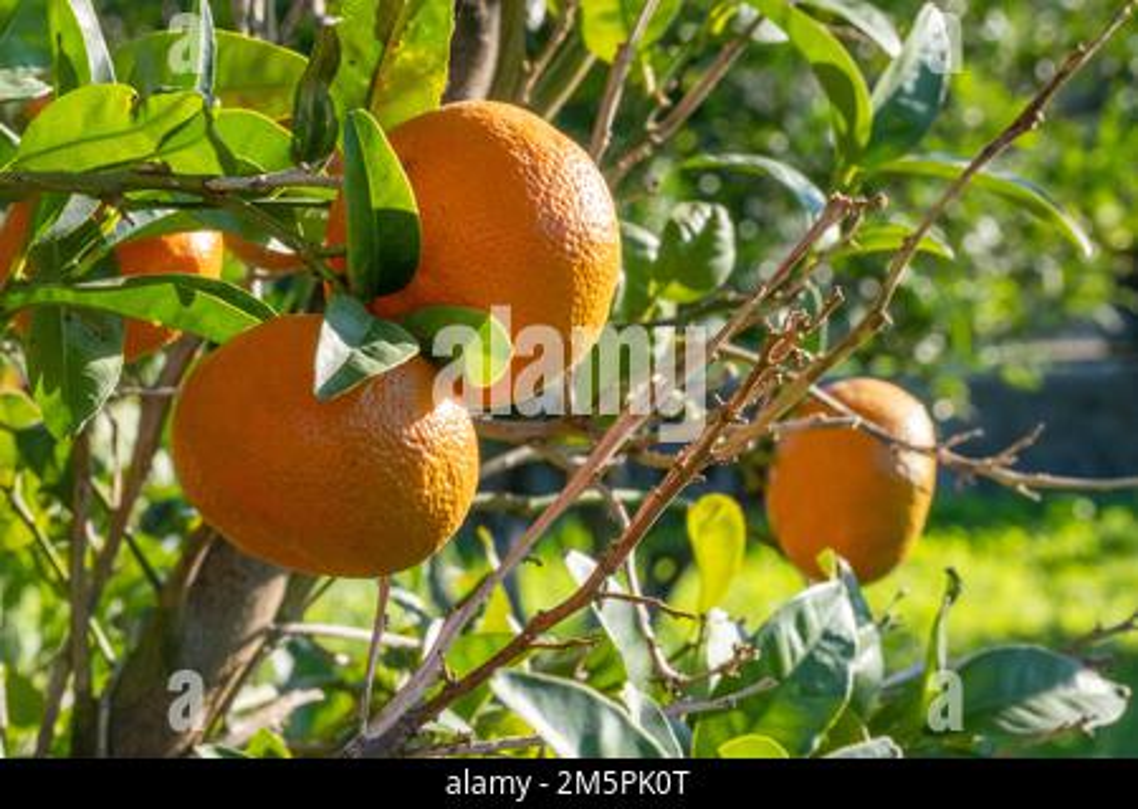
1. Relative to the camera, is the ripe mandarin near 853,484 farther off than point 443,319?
yes
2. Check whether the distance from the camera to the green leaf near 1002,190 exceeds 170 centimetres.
no
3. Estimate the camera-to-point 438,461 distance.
about 69.7 centimetres
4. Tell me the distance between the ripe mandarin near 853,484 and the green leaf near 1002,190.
about 10.6 centimetres
